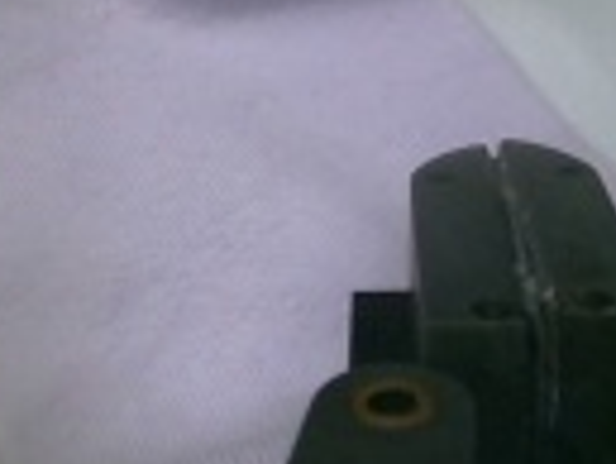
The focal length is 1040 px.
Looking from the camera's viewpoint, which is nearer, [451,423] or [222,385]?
[451,423]

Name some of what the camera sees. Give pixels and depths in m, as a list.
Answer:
- sock (112, 150): 0.124 m

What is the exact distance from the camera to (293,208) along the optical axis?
0.115 meters

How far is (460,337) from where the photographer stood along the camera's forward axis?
7.6 cm

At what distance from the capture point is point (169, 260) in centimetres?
11.2

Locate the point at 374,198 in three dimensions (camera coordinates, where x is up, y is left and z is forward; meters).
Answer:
(0.004, -0.008, 0.118)

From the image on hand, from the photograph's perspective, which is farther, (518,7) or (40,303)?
(518,7)

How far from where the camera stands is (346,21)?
0.140m

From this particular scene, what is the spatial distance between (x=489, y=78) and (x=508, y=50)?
0.016 metres

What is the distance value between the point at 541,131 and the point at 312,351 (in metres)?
0.045

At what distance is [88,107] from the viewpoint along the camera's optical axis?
129 millimetres

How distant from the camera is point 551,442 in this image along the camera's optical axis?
7.5cm

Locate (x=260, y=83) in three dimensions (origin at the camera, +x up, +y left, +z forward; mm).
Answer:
(19, 6, 131)

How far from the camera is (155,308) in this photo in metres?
0.109

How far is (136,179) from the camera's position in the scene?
0.120 metres

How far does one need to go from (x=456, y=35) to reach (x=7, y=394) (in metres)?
0.072
